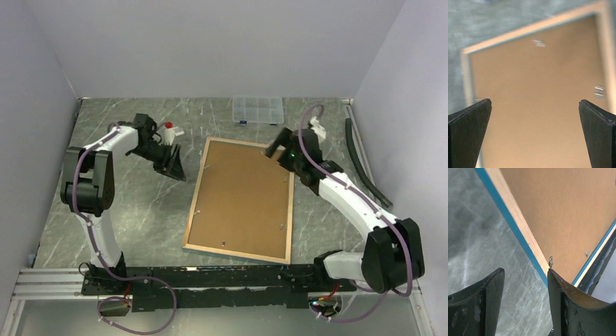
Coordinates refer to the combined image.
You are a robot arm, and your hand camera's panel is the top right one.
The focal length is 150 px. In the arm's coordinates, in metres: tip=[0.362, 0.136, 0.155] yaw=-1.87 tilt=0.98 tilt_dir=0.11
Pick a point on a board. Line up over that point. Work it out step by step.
Board: at (536, 80)
Where the gripper would land: (578, 93)
Offset right in the picture ≈ -0.083 m
Offset up in the picture ≈ 0.025 m
Picture right, in the arm's axes = (cos(yaw), sin(yaw)) = (cos(-1.87), sin(-1.87)) = (-0.295, -0.956)
Picture up, in the arm's axes = (-sin(yaw), cos(yaw)) = (0.956, -0.295)
Move = offset right × picture right + offset up × picture up = -0.083 × (-0.295, -0.956) + 0.025 × (0.956, -0.295) = (0.048, 0.072) m
New position = tip + move = (0.362, 0.136) + (0.048, 0.072) = (0.410, 0.208) m
Distance to move = √(0.048² + 0.072²) = 0.087 m
Lined up to begin with (within 0.02 m)? 0.087 ≥ 0.02, so no
